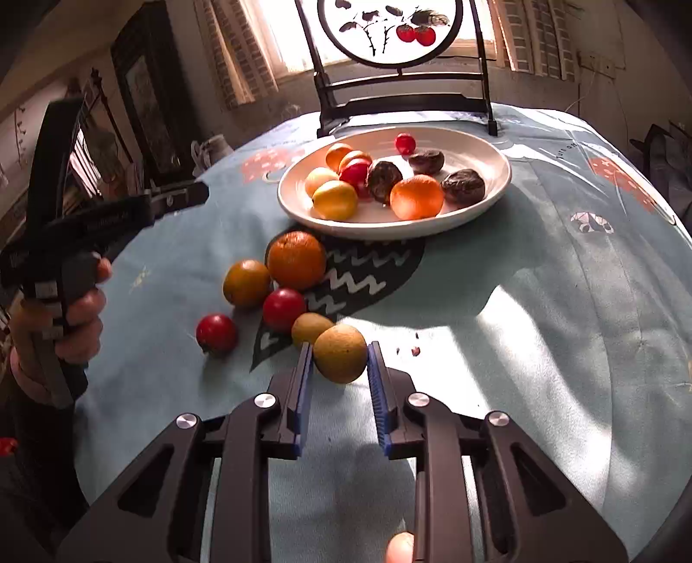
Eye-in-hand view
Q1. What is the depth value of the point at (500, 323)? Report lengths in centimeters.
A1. That's 14 cm.

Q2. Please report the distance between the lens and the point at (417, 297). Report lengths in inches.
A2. 7 in or so.

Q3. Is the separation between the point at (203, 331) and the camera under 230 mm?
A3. Yes

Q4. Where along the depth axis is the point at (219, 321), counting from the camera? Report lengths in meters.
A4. Maybe 0.18 m.

